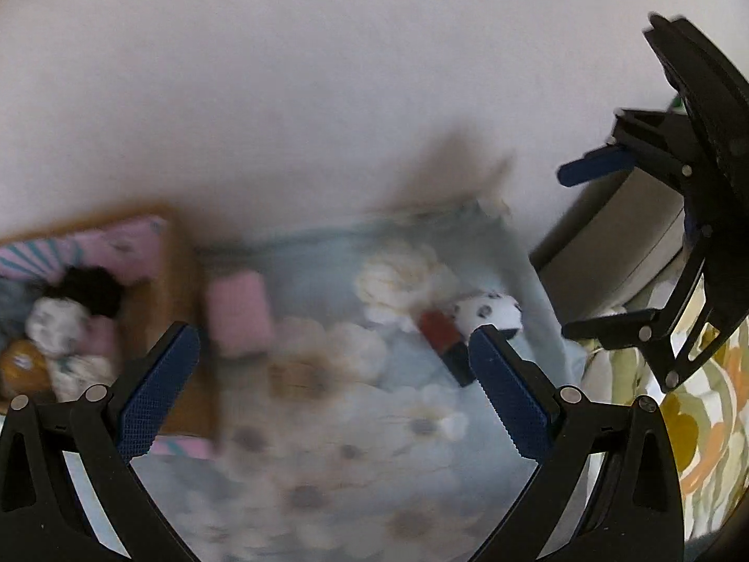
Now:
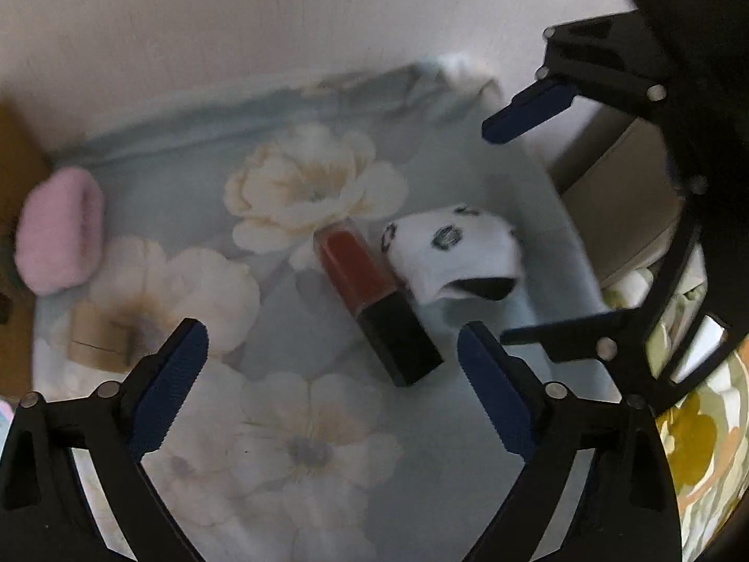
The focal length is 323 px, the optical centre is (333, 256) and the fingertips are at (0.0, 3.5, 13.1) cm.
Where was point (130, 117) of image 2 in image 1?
[272, 234]
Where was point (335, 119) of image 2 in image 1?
[413, 237]
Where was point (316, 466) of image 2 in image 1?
[426, 434]
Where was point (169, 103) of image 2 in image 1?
[303, 227]
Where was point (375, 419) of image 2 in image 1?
[453, 405]
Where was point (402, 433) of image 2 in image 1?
[467, 412]
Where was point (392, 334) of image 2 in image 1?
[463, 361]
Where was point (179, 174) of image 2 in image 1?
[318, 275]
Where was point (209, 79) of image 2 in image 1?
[335, 212]
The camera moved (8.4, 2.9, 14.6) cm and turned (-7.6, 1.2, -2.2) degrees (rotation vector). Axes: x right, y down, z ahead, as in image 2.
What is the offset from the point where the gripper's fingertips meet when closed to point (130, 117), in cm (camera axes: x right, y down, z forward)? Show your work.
Same point in image 1: (272, 234)
Lens distortion: too large to triangulate
Estimated depth ~ 18.2 cm
Right of the camera ~ -14.6 cm
Down from the camera ~ -10.0 cm
Offset = (right, down, depth) - fingertips = (-14.6, -10.0, 18.2) - (0.0, 3.5, 13.1) = (-14.6, -13.5, 5.1) cm
Is that point where the fingertips would close? no
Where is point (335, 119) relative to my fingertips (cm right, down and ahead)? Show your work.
Same point in image 1: (413, 237)
Lens distortion: too large to triangulate
Estimated depth ~ 22.2 cm
Right of the camera ~ 0.2 cm
Down from the camera ~ -10.0 cm
Offset = (right, down, depth) - fingertips = (0.2, -10.0, 22.2) - (0.0, 3.5, 13.1) = (0.2, -13.5, 9.1) cm
Is that point where the fingertips would close? no
